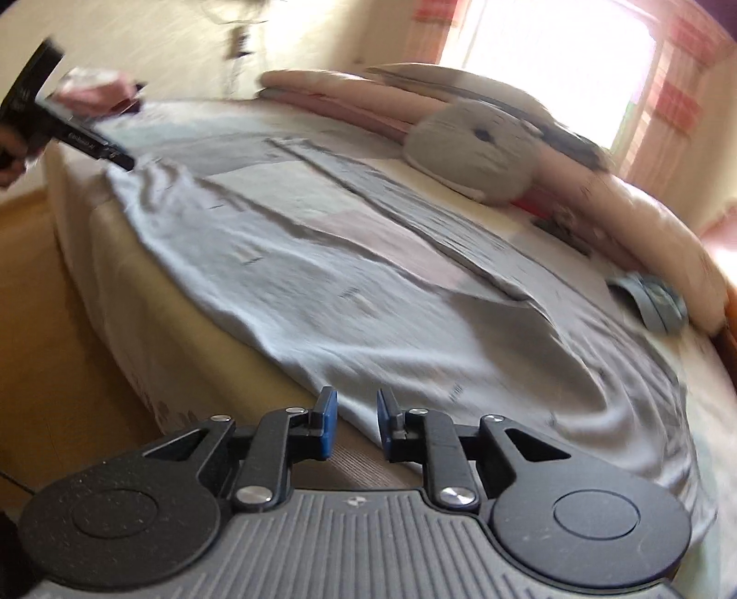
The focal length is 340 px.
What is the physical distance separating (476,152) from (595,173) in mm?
383

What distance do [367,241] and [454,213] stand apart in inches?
10.01

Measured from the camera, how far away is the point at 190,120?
0.677 m

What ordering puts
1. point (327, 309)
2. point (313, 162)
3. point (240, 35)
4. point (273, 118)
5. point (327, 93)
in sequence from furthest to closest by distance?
point (240, 35), point (327, 93), point (273, 118), point (313, 162), point (327, 309)

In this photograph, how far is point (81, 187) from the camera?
12.55 inches

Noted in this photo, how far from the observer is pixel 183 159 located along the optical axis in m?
0.439

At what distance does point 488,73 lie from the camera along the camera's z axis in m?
2.101

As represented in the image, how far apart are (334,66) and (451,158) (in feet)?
7.087

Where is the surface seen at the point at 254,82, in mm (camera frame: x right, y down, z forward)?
(-651, -1467, 1710)

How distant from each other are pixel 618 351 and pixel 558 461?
0.397 meters

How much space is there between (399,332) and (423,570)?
8.63 inches

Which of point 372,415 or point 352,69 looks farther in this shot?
point 352,69

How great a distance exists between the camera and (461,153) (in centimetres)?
68.7

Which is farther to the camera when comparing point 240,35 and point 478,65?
point 478,65

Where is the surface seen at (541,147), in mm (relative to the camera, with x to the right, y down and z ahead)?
(459, -426, 697)

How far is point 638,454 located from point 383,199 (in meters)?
0.469

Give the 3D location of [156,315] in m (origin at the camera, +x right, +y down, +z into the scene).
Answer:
(-0.153, -0.001, 0.228)

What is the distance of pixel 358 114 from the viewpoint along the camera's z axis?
1037 mm

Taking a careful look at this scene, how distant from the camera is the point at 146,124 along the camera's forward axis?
601 millimetres

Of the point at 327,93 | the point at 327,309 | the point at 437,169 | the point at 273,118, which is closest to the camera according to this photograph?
the point at 327,309

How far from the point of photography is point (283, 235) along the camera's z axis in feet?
1.079

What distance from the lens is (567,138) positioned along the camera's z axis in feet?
2.404

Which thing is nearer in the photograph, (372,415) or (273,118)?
(372,415)
